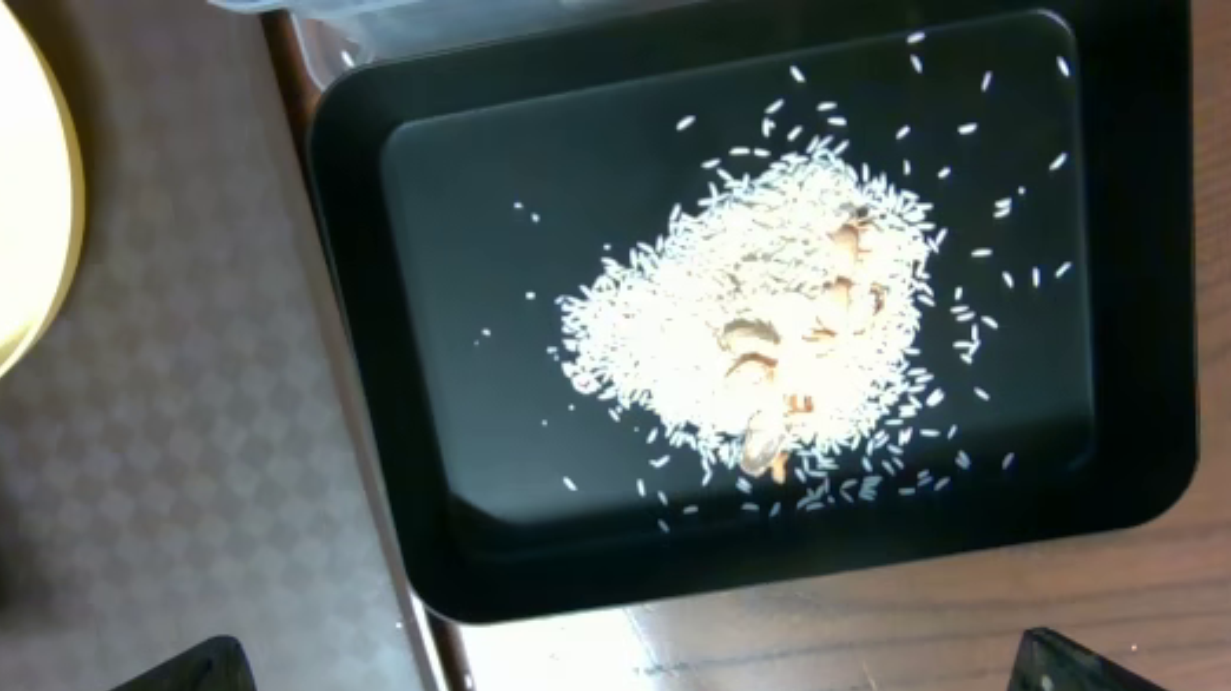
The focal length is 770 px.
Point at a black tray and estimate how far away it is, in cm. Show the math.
Pixel: (477, 130)
Opposite edges: (357, 348), (1193, 226)
Apparent size = √((1193 − 357)² + (348 − 226)²) = 845 px
Physical size ≈ 28.0 cm
Distance from the camera = focal length × physical size / apparent size = 770 × 28.0 / 845 = 25.5 cm
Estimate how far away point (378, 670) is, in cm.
31.6
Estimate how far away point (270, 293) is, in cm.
28.6
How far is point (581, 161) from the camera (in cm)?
27.5
